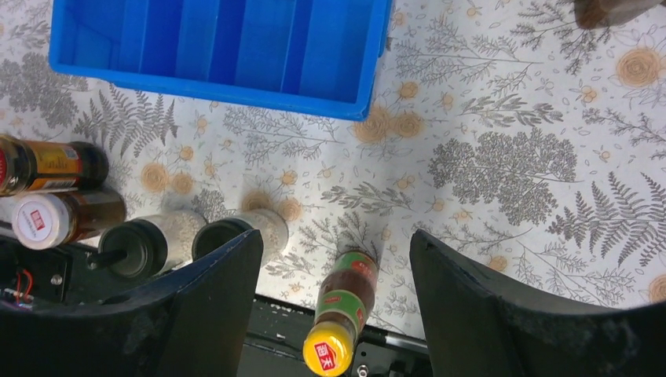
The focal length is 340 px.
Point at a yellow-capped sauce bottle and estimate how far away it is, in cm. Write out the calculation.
Position in the image: (345, 301)
Endpoints: (316, 306), (366, 321)
Size in the image = √((366 - 316)² + (321 - 306)²) = 52 px
True size ≈ 4.1 cm
Depth = focal length × true size / size in the image = 340 × 4.1 / 52 = 26.8 cm
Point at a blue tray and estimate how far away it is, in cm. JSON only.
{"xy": [276, 54], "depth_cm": 40.3}
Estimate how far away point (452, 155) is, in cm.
38.3
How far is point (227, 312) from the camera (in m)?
0.104
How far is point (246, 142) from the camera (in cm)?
42.1
